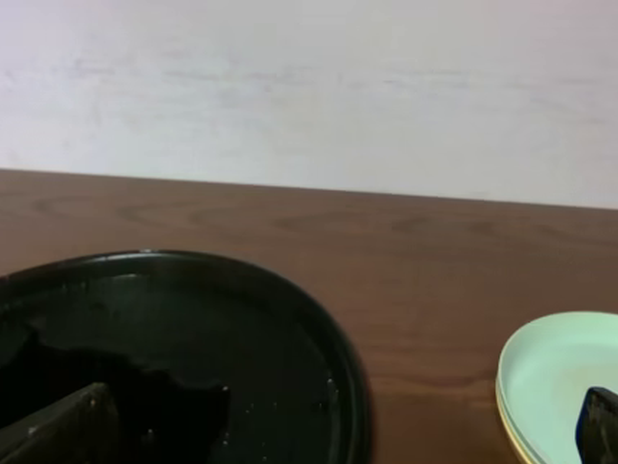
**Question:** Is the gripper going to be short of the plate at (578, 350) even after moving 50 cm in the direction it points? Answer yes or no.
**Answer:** No.

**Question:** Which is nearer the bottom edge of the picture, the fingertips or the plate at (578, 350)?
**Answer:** The fingertips.

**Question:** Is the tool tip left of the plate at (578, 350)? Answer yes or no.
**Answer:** Yes.

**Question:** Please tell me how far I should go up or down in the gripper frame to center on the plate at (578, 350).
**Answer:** Down 13.1 cm.

